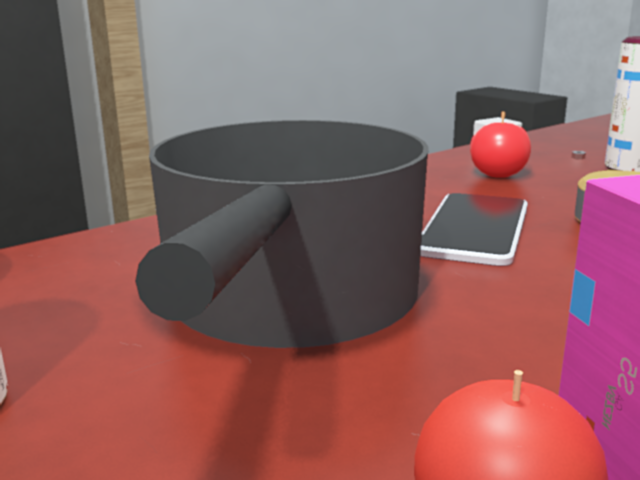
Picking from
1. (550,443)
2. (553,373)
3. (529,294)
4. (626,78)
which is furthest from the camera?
(626,78)

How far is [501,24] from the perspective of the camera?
2832mm

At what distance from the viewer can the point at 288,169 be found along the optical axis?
0.513 metres

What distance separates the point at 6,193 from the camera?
2082 mm

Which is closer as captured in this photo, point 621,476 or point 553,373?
point 621,476

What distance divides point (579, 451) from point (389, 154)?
0.290 m

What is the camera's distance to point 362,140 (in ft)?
1.606

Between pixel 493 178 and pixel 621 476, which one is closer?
pixel 621 476

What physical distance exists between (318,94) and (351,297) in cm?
243.5

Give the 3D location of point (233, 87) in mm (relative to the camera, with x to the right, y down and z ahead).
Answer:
(-332, -586, 2641)

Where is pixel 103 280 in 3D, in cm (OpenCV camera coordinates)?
(-14.8, 2.8, 47.1)

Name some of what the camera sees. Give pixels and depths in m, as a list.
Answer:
- pot (320,247): 0.361 m

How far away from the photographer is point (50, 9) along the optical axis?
2.019 meters

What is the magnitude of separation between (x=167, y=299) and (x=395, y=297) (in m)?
0.232

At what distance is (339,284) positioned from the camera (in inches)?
14.65

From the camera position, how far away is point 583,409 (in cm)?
27.9

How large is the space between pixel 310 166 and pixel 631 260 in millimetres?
300

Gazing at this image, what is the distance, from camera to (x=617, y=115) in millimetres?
697
